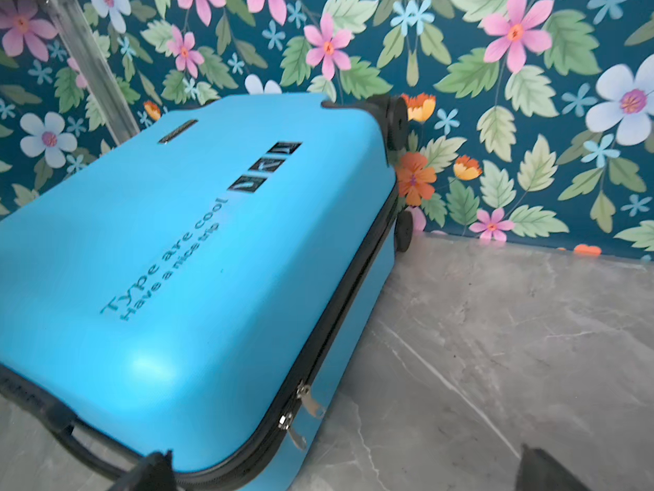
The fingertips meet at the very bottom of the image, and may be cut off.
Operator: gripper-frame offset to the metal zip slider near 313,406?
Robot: left 0.9 inches, down 5.6 inches and forward 6.0 inches
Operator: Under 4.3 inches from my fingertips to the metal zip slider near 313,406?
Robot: no
